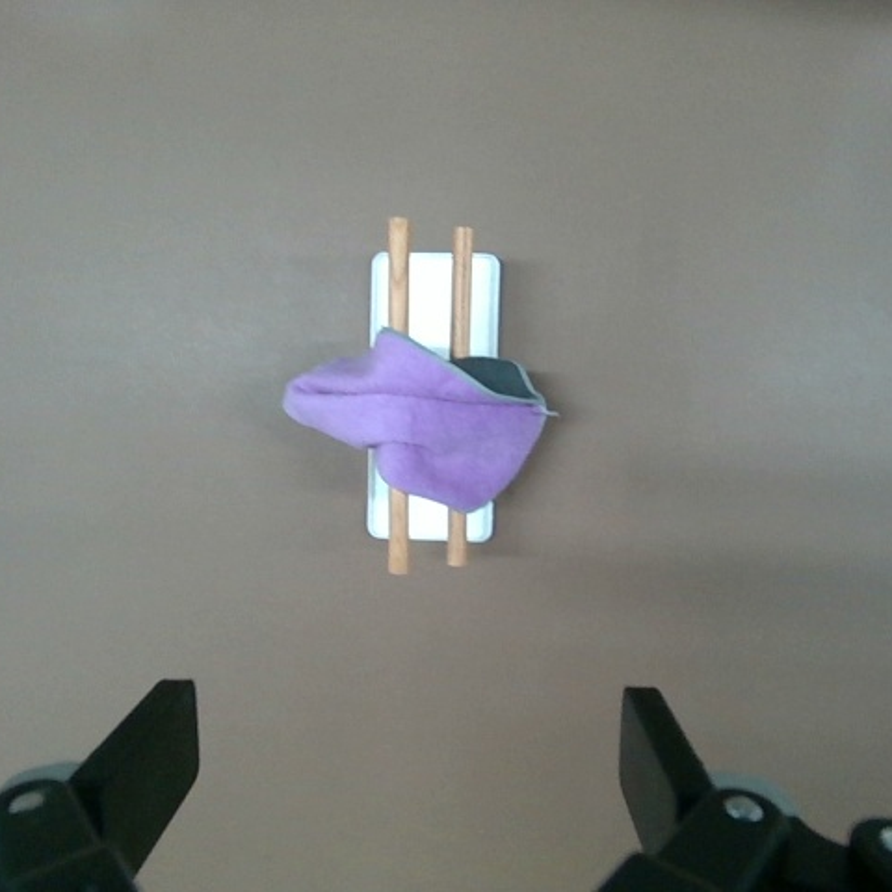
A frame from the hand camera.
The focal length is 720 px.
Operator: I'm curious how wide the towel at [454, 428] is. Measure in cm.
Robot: 9
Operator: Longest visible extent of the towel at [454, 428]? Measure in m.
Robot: 0.17
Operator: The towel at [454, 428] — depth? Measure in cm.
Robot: 49
